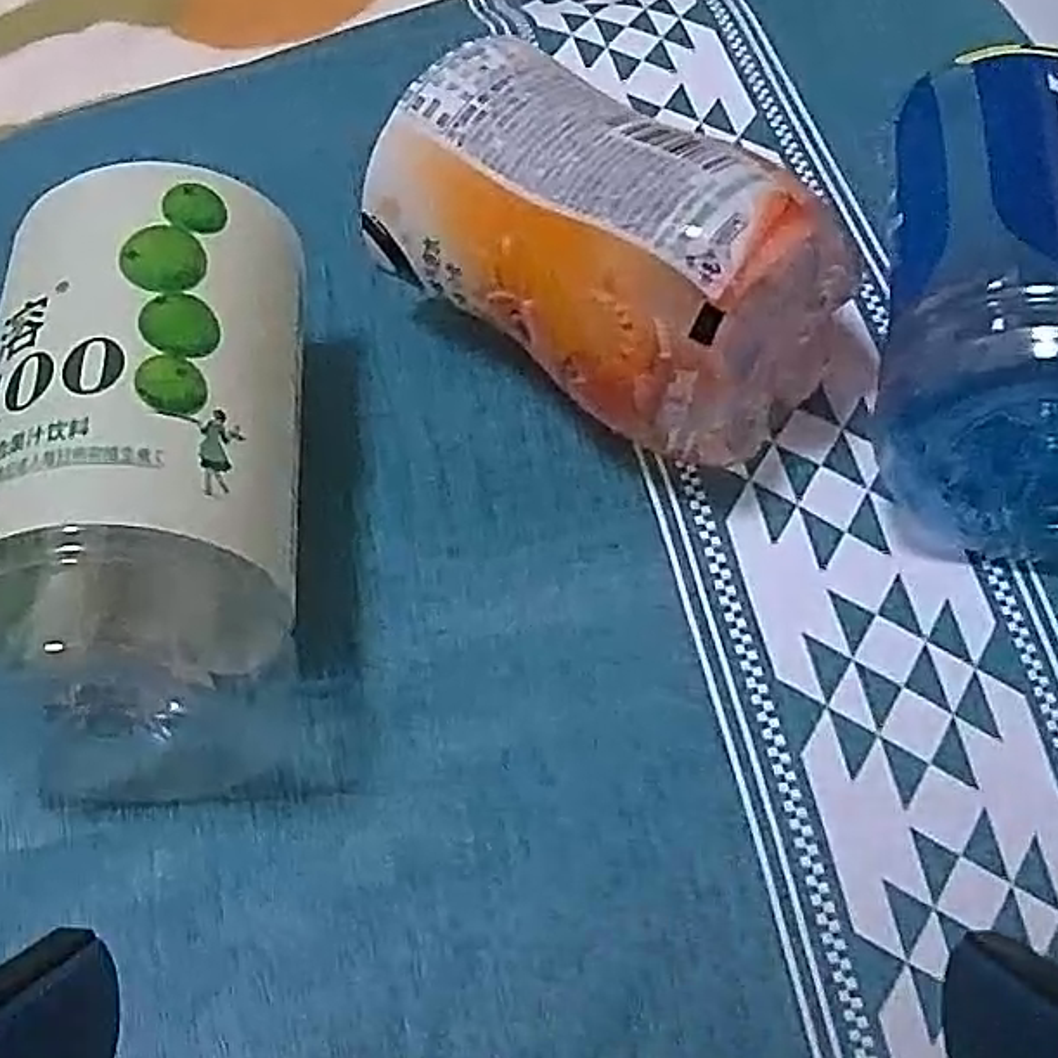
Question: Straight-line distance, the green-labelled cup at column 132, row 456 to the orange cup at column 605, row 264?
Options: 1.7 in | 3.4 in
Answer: 3.4 in

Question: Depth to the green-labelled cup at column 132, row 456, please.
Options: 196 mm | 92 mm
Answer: 196 mm

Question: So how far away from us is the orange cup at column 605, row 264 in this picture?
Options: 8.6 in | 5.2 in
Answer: 8.6 in

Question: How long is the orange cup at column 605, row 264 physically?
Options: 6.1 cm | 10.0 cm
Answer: 10.0 cm

